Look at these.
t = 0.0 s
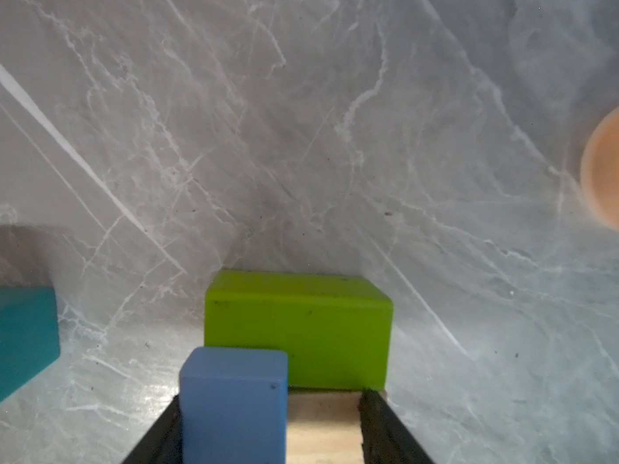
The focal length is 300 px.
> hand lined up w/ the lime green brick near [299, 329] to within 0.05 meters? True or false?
True.
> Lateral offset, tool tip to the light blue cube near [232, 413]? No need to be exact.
Left: 0.01 meters.
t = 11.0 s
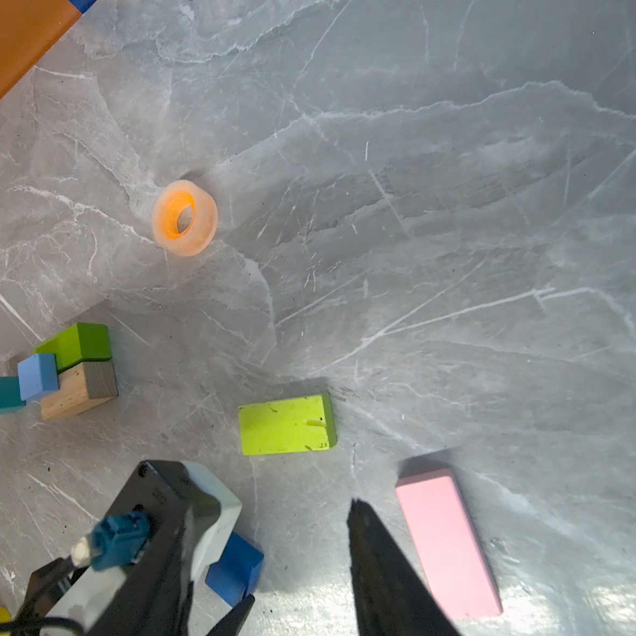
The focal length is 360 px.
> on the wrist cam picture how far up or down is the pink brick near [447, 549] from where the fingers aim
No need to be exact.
Down: 0.09 meters.
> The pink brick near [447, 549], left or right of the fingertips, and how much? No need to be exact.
Right: 0.09 meters.
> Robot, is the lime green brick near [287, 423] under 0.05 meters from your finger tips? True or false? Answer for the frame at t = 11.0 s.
False.
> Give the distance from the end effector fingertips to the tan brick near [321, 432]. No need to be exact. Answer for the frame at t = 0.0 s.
0.02 meters.
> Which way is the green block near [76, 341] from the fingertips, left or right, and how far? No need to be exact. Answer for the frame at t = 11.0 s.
Left: 0.16 meters.
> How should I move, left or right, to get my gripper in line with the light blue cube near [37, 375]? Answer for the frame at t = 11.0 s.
Left.
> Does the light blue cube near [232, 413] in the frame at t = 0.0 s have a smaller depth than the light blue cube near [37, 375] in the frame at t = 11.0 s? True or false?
True.
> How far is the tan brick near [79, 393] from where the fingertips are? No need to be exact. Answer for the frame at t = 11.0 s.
0.25 meters.
